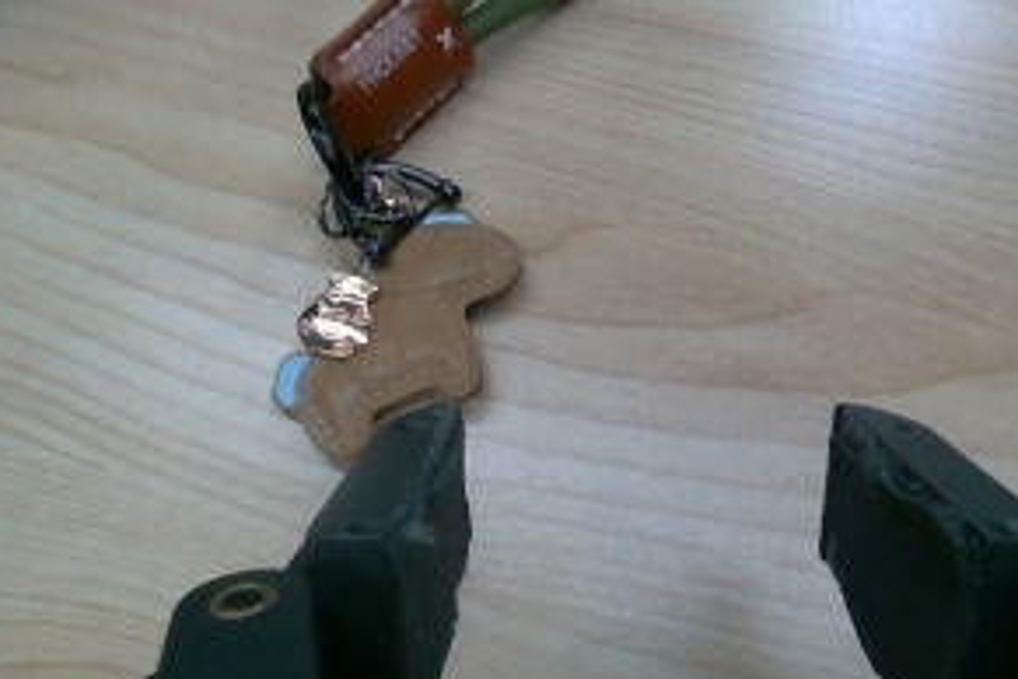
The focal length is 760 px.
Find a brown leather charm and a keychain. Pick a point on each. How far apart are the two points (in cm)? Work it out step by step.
Brown leather charm: pixel (456, 264), depth ≈ 15.7 cm
Keychain: pixel (390, 341), depth ≈ 15.1 cm
Difference across the image ≈ 2.0 cm
Depth difference = 15.7 − 15.1 = 0.6 cm
Straight-line distance = √(difference across the image² + depth difference²) = √(2.0² + 0.6²) = 2.1 cm
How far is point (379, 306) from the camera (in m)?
0.154
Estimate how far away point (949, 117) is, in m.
0.181
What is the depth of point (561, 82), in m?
0.184
